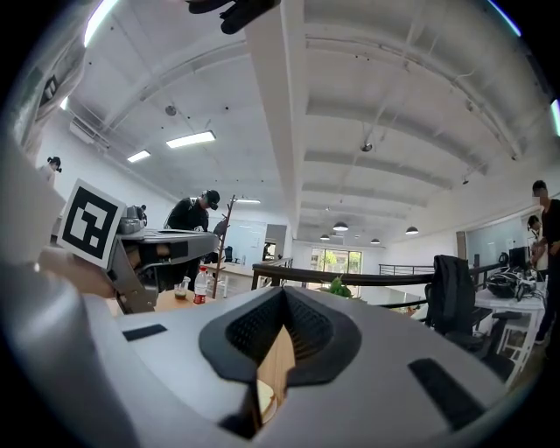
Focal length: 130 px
Do you think point (255, 118) or point (303, 232) is closer to the camera? Tell me briefly. -> Point (255, 118) is closer to the camera.
what is distance of point (239, 170) to the camera
(in metres) Roughly is fine. Tell me briefly. -> 4.3 m or so.
what is distance of point (315, 163) to the camera
(in metres) Roughly is fine. Tell me briefly. -> That's 3.5 m.
Going by depth from the camera, is point (341, 252) the nearer one relative to point (277, 273)? (yes/no) -> no
Point (171, 178): more than 2 m from the lens or not? (yes/no) -> yes
